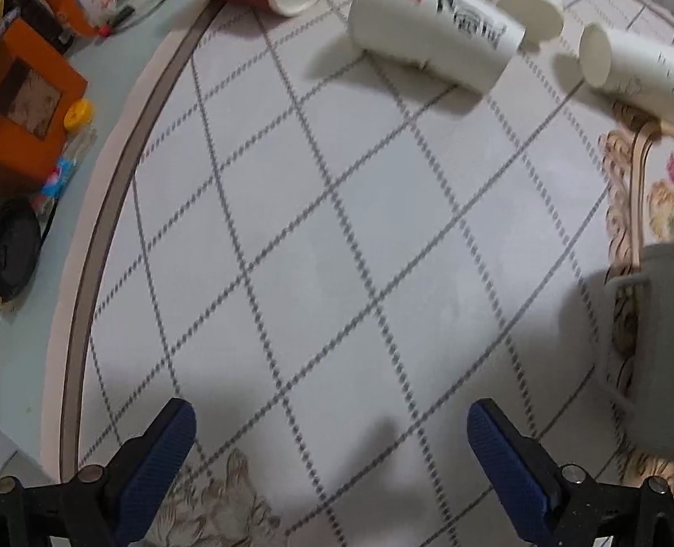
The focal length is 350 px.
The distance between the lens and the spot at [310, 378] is 16.1 centimeters.
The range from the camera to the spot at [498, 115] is 18.1 centimeters.
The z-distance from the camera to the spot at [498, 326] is 15.8 centimeters.
